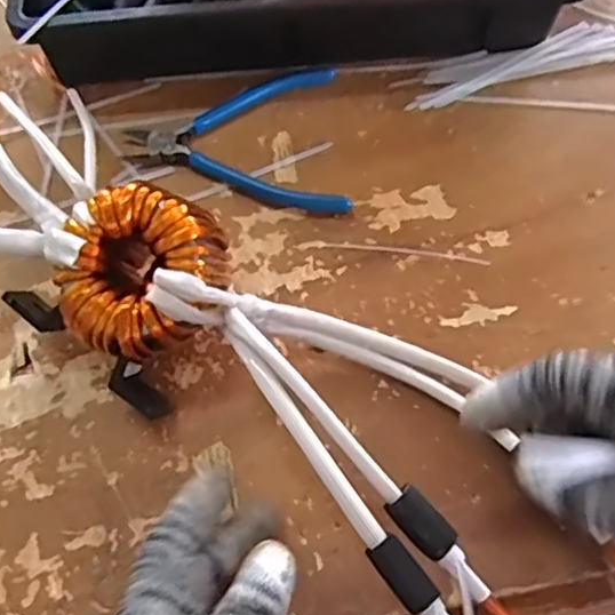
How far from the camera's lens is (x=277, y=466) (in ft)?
1.130

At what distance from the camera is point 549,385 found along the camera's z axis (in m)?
0.249

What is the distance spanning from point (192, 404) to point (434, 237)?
172 mm

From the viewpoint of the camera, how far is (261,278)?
393 mm

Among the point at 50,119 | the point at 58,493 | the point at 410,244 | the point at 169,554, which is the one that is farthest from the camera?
the point at 50,119

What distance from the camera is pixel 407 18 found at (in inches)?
17.61

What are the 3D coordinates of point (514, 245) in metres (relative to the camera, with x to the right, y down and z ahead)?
(0.124, -0.037, 0.405)

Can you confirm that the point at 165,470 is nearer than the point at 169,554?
No

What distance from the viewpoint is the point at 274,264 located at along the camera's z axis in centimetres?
39.8

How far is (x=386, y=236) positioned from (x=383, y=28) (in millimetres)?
155

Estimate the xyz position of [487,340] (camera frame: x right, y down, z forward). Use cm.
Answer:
(9.8, 1.7, 37.5)

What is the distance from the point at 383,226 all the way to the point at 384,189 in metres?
0.029

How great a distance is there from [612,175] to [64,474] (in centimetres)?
36.6

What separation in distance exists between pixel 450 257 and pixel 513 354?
0.223 ft

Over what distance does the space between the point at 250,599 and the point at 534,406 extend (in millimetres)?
122

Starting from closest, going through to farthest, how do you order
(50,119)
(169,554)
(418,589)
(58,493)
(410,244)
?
(169,554) < (418,589) < (58,493) < (410,244) < (50,119)

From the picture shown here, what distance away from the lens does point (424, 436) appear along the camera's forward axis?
353mm

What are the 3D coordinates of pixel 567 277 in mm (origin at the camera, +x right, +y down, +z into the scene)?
(150, -18, 395)

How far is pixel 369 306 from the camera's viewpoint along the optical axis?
1.260 feet

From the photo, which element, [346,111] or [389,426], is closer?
[389,426]

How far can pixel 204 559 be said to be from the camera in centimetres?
28.6

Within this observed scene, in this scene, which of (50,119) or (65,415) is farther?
(50,119)

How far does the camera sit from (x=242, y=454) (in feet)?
1.137
